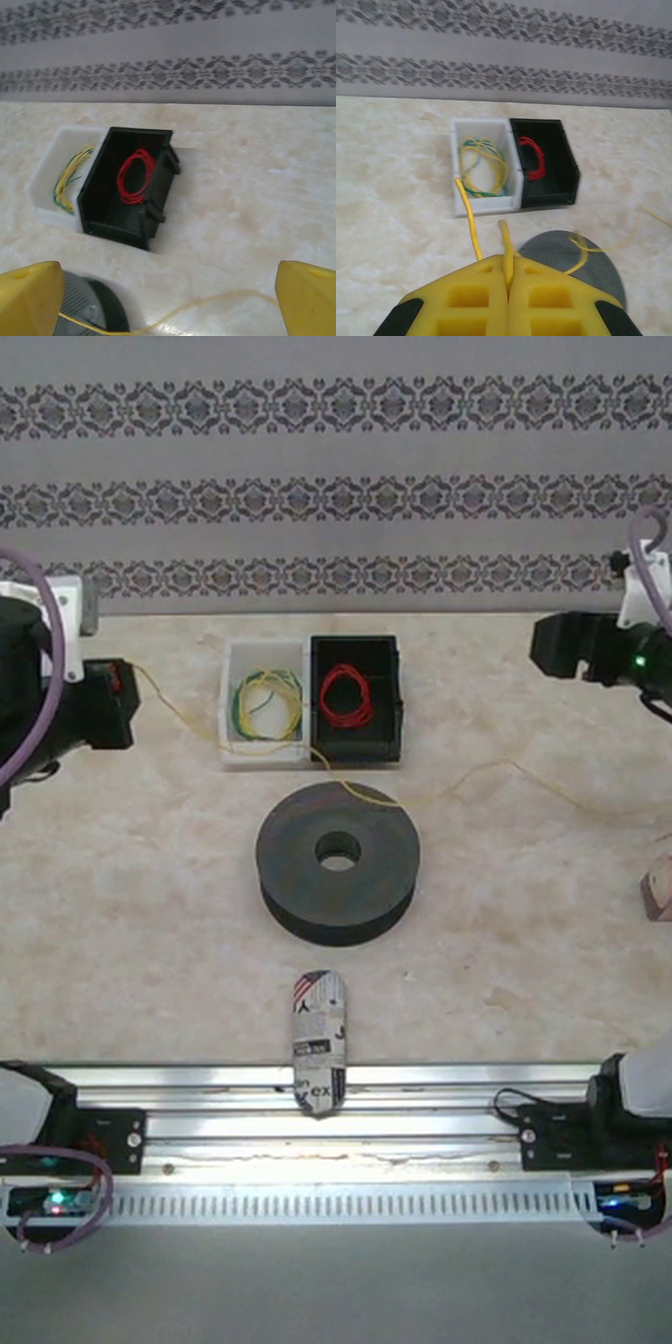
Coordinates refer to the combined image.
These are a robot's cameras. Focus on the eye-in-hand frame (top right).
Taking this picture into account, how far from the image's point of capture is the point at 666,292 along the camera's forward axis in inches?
20.90

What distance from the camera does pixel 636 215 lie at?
613mm

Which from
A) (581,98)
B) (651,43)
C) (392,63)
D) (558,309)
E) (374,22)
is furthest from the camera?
(581,98)

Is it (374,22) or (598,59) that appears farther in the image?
(598,59)

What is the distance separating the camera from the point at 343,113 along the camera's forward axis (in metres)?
0.573

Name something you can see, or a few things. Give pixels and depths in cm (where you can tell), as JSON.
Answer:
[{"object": "spool", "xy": [595, 262], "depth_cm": 45.6}, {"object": "counter", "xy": [372, 210], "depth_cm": 48.2}, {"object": "thin yellow cable", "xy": [471, 227]}]

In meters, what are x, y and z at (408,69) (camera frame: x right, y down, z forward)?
(-0.198, -0.206, 0.573)

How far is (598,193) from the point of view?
0.620 meters

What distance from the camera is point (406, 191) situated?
0.515 metres

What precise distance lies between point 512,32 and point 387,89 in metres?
0.295

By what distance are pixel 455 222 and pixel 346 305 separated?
0.204 m

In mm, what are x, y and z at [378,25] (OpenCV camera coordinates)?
(-222, -252, 487)

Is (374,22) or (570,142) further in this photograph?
(570,142)

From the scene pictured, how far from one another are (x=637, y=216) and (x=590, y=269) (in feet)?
0.768

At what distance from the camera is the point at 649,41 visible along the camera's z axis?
62.7 centimetres

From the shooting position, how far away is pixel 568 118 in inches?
28.63

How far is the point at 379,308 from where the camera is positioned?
0.409 metres
